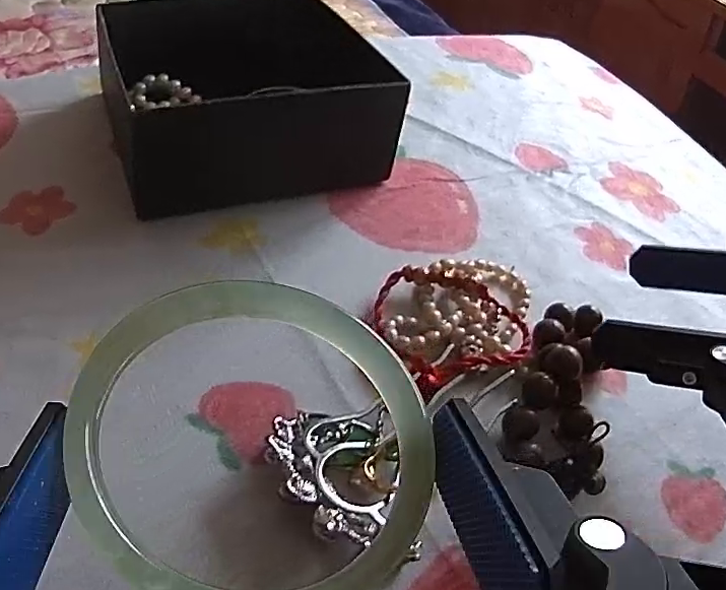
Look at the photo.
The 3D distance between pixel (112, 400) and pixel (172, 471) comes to 1.4 in.
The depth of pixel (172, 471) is 7.3 in.
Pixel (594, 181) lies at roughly 14.0 in from the camera.
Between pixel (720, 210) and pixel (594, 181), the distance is 4.0 in.
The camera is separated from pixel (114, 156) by 11.5 in.
